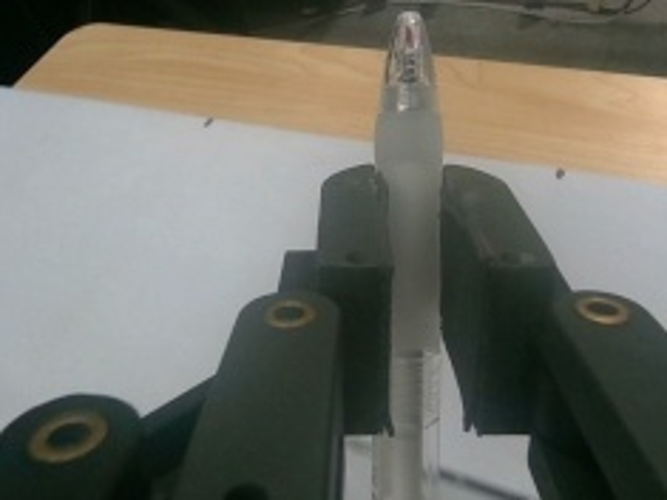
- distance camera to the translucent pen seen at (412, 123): 10.6 centimetres
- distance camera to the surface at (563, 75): 36.0 centimetres
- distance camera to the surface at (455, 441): 22.7 centimetres
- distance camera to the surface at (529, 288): 7.9 centimetres
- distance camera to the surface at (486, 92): 36.4 centimetres
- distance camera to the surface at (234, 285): 29.1 centimetres
